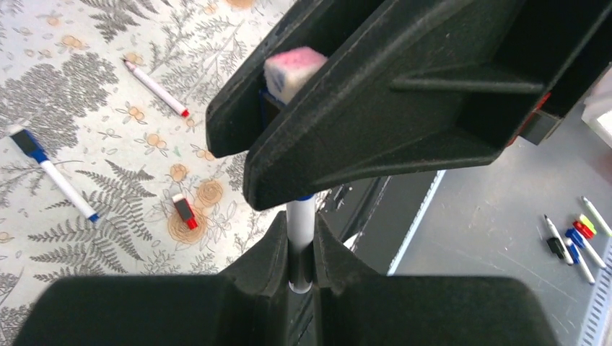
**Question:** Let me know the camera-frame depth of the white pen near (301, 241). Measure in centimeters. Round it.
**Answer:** 10 cm

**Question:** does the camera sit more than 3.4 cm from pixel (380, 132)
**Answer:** yes

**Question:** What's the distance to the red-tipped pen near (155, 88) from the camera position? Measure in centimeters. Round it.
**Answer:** 34 cm

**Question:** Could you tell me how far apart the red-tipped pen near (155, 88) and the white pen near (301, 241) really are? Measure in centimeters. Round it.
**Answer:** 31 cm

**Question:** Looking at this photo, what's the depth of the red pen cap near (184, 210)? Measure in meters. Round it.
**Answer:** 0.32 m

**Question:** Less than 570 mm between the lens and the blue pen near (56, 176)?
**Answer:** yes

